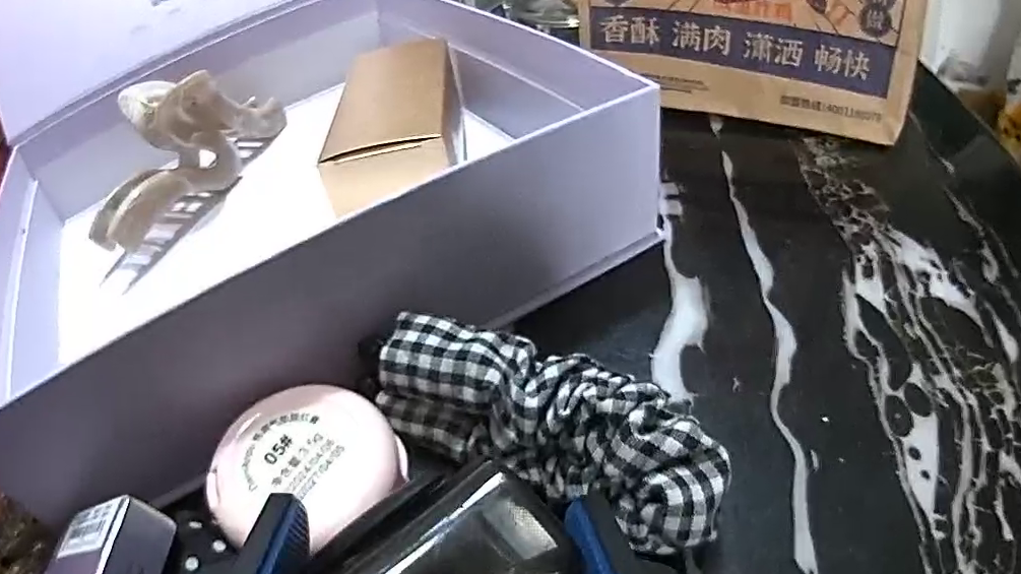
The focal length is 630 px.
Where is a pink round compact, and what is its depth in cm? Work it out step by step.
Location: (304, 461)
Opposite edges: (221, 529), (375, 407)
Size in pixels = sqrt((375 - 221)^2 + (529 - 407)^2) = 196 px
Actual size: about 4.8 cm
Depth = focal length * actual size / size in pixels = 630 * 4.8 / 196 = 15.4 cm
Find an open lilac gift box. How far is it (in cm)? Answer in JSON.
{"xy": [288, 299], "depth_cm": 15.1}
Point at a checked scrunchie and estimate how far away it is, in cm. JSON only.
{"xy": [552, 411], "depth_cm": 13.6}
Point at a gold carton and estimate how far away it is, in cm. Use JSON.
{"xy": [389, 125], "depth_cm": 20.8}
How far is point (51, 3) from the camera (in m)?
0.266
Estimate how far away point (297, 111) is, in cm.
32.6
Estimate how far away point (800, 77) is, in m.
0.220
